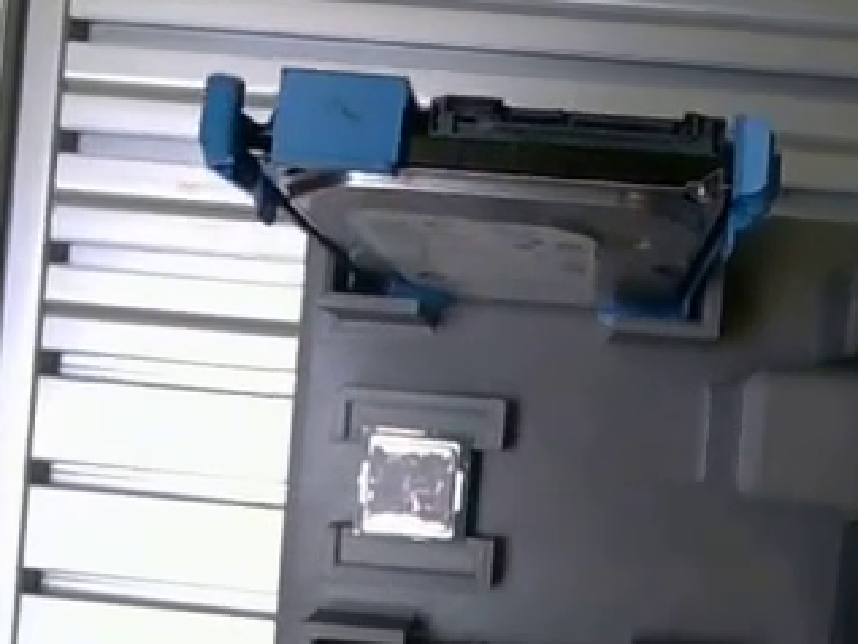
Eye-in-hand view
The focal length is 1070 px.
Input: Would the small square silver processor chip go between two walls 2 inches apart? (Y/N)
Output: Y
